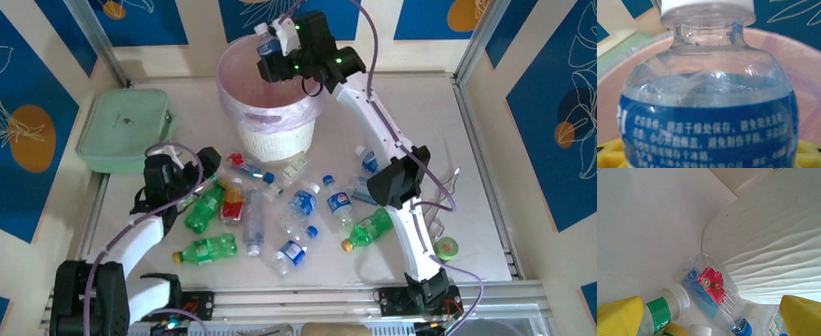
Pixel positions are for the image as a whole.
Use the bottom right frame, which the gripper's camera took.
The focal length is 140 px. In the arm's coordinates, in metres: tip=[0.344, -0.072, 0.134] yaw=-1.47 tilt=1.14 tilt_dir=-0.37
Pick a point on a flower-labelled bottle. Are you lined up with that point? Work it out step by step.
Flower-labelled bottle: at (716, 294)
Where the gripper would land if lowered vertically: (661, 310)
Error right in the image ≈ 0.075 m
Error up in the image ≈ 0.026 m
Image right, in the arm's axes = (cos(yaw), sin(yaw)) = (cos(-1.47), sin(-1.47)) = (0.101, -0.995)
Image up, in the arm's axes = (-sin(yaw), cos(yaw)) = (0.995, 0.101)
Move = error right * image right + error up * image up = 0.075 * (0.101, -0.995) + 0.026 * (0.995, 0.101) = (0.033, -0.072) m
Goal = tip + move = (0.344, -0.072) + (0.033, -0.072) = (0.377, -0.144) m
Length of the move = sqrt(0.033^2 + (-0.072)^2) = 0.079 m
Lined up (within 0.02 m)? 0.079 >= 0.02, so no
